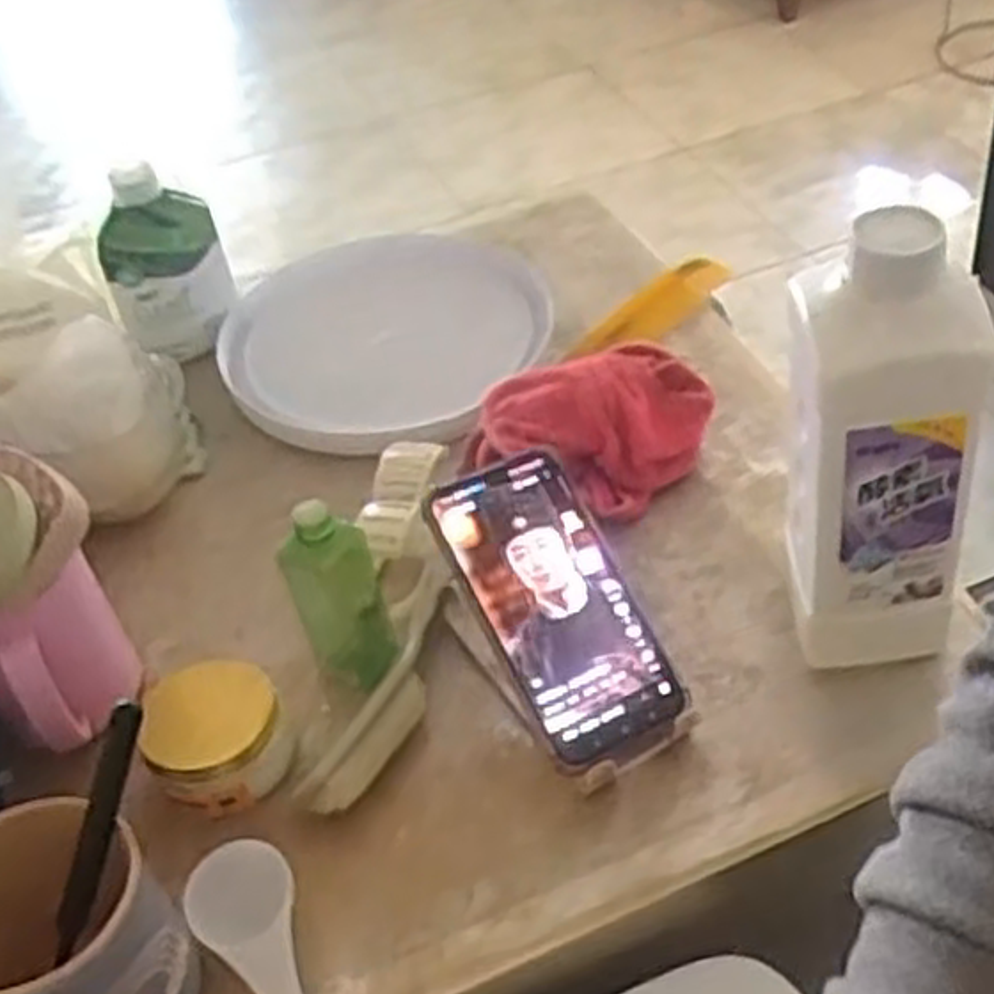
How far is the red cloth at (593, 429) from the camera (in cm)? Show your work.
Opposite edges: (473, 433), (706, 432)
True span parallel to the image plane: about 14.3 cm
Apparent span = sqrt((706 - 473)^2 + (433 - 432)^2) = 233 px
Focal length: about 1250 px
Distance from the camera = focal length * true span / apparent span = 1250 * 14.3 / 233 = 76.7 cm
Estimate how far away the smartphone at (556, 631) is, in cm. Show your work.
Opposite edges: (480, 469), (635, 757)
True span parallel to the image plane: about 16.6 cm
Apparent span = sqrt((635 - 480)^2 + (757 - 469)^2) = 327 px
Distance from the camera = focal length * true span / apparent span = 1250 * 16.6 / 327 = 63.5 cm
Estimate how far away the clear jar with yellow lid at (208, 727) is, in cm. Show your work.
Opposite edges: (138, 738), (296, 738)
True span parallel to the image plane: about 7.8 cm
Apparent span = 296 - 138 = 158 px
Distance from the camera = focal length * true span / apparent span = 1250 * 7.8 / 158 = 61.7 cm
